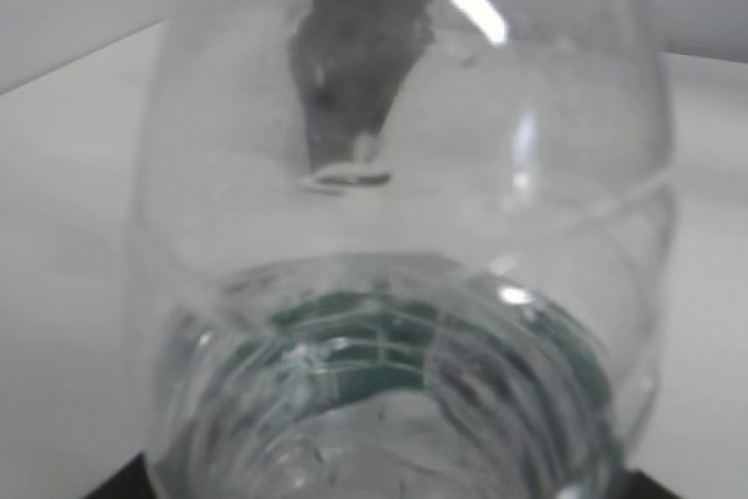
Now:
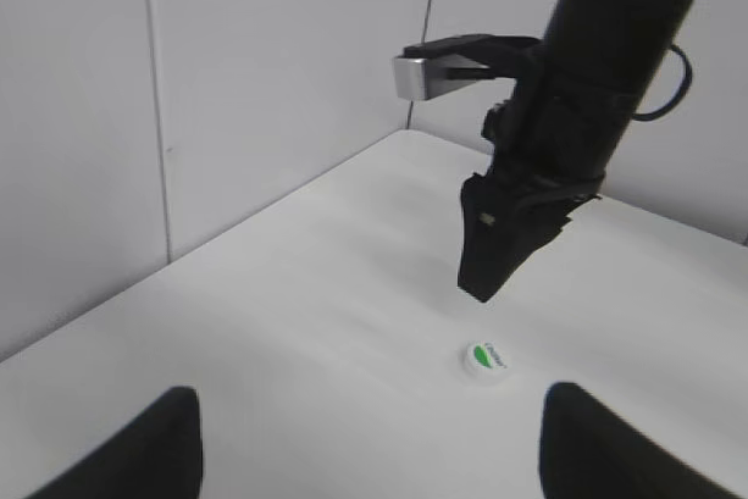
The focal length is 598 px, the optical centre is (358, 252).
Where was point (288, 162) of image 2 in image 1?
[65, 14]
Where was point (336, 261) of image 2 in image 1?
[146, 108]
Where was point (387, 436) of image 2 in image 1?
[231, 250]
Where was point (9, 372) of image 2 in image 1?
out of view
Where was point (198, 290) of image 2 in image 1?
out of view
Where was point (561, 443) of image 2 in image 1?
on the gripper
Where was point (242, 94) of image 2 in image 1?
out of view
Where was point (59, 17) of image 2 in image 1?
out of view
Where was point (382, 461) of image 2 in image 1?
[228, 275]
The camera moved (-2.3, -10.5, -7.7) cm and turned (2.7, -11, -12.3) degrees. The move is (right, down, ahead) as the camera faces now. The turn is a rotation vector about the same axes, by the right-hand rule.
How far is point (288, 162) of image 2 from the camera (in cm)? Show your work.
Match in image 1: (65, 14)
Lens distortion: small
Without the rotation = (65, 14) rotated by (-2.7, 11, 12.3) degrees = (248, 19)
Disparity in y = 19 - 162 = -143 px
Pixels from centre = 19 - 252 = -233 px
Depth = (focal length · move down - pixels from centre · move ahead) / disparity = (598 · (-10.5) - (-233) · (-7.7)) / (-143) = (-6279 - 1794.1) / (-143) = -8073.1 / (-143) = 56.5 cm
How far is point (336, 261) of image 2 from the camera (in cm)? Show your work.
Match in image 1: (146, 108)
Lens distortion: small
Without the rotation = (146, 108) rotated by (-2.7, 11, 12.3) degrees = (299, 115)
Disparity in y = 115 - 261 = -146 px
Pixels from centre = 115 - 252 = -137 px
Depth = (focal length · move down - pixels from centre · move ahead) / disparity = (598 · (-10.5) - (-137) · (-7.7)) / (-146) = (-6279 - 1054.9) / (-146) = -7333.9 / (-146) = 50.2 cm
